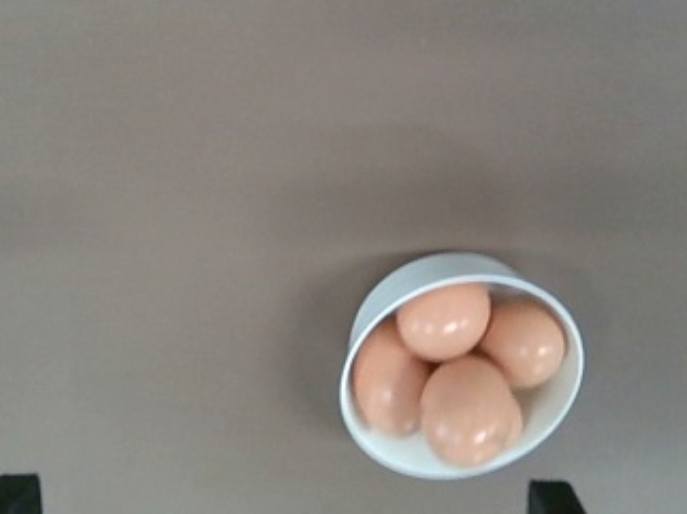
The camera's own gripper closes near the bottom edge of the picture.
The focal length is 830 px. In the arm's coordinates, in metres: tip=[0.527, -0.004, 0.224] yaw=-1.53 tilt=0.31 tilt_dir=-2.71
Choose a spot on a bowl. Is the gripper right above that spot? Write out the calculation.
Bowl: at (406, 455)
Where the gripper would land: (253, 131)
Gap right in the picture ≈ 0.066 m
Gap up in the picture ≈ -0.159 m
Picture right, in the arm's axes = (cos(yaw), sin(yaw)) = (cos(-1.53), sin(-1.53)) = (0.041, -0.999)
Picture up, in the arm's axes = (-sin(yaw), cos(yaw)) = (0.999, 0.041)
Move = gap right × picture right + gap up × picture up = 0.066 × (0.041, -0.999) + (-0.159) × (0.999, 0.041) = (-0.156, -0.072) m
New position = tip + move = (0.527, -0.004) + (-0.156, -0.072) = (0.371, -0.076) m
Distance to move = √((-0.156)² + (-0.072)²) = 0.172 m
Lined up (within 0.02 m)? 0.172 ≥ 0.02, so no
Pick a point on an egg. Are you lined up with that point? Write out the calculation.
Egg: at (442, 323)
Where the gripper would land: (253, 131)
Gap right in the picture ≈ 0.079 m
Gap up in the picture ≈ -0.080 m
Picture right, in the arm's axes = (cos(yaw), sin(yaw)) = (cos(-1.53), sin(-1.53)) = (0.041, -0.999)
Picture up, in the arm's axes = (-sin(yaw), cos(yaw)) = (0.999, 0.041)
Move = gap right × picture right + gap up × picture up = 0.079 × (0.041, -0.999) + (-0.080) × (0.999, 0.041) = (-0.077, -0.082) m
New position = tip + move = (0.527, -0.004) + (-0.077, -0.082) = (0.450, -0.086) m
Distance to move = √((-0.077)² + (-0.082)²) = 0.112 m
Lined up (within 0.02 m)? 0.112 ≥ 0.02, so no
